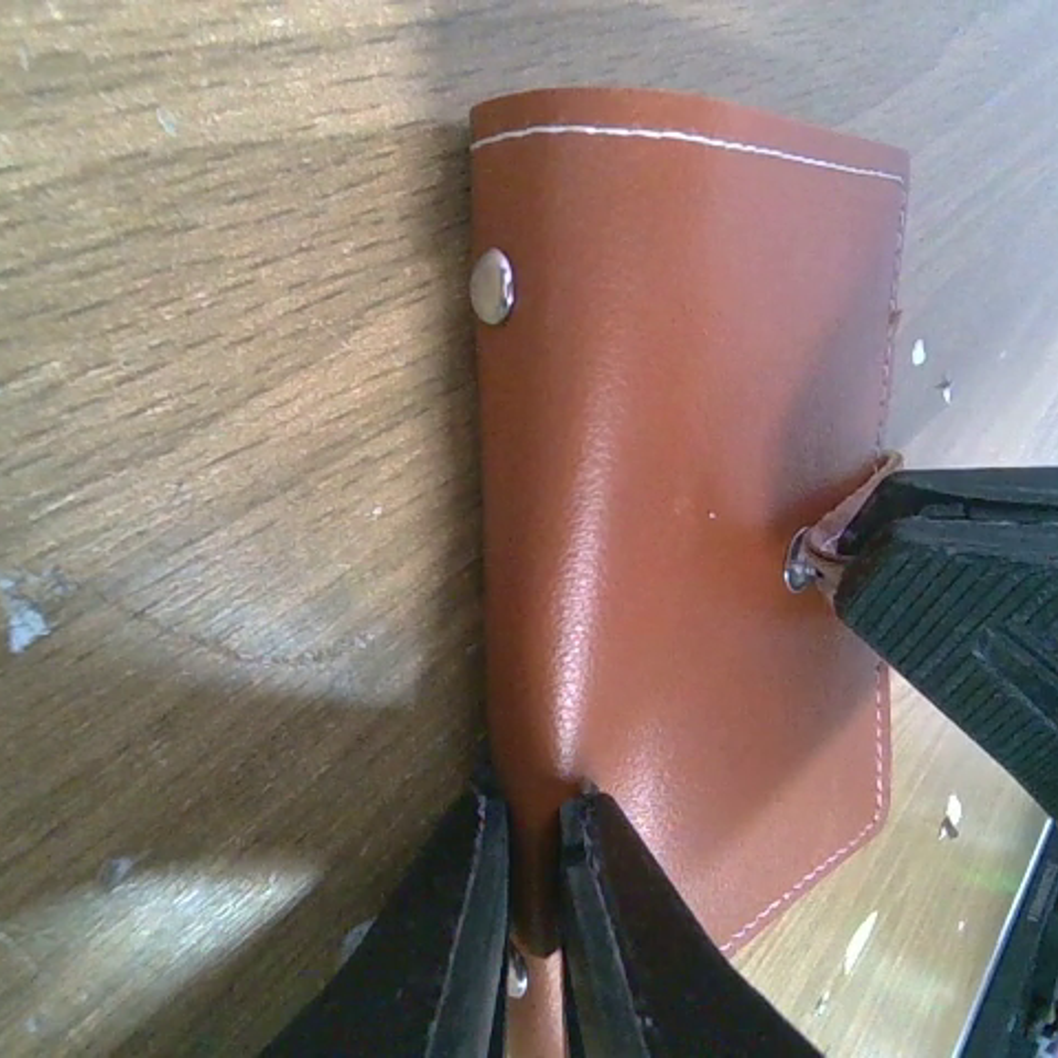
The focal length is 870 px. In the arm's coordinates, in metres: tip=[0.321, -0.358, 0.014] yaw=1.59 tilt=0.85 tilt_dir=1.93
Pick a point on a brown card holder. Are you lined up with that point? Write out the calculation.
Brown card holder: at (686, 362)
Going straight down, the gripper lands at: (530, 848)
Gap right in the image ≈ 0.011 m
Gap up in the image ≈ 0.052 m
Image right, in the arm's axes = (cos(yaw), sin(yaw)) = (cos(1.59), sin(1.59)) = (-0.019, 1.000)
Image up, in the arm's axes = (-sin(yaw), cos(yaw)) = (-1.000, -0.019)
Move = gap right × image right + gap up × image up = 0.011 × (-0.019, 1.000) + 0.052 × (-1.000, -0.019) = (-0.052, 0.010) m
New position = tip + move = (0.321, -0.358) + (-0.052, 0.010) = (0.269, -0.348) m
Distance to move = √((-0.052)² + 0.010²) = 0.053 m
Lined up (within 0.02 m)? 0.053 ≥ 0.02, so no
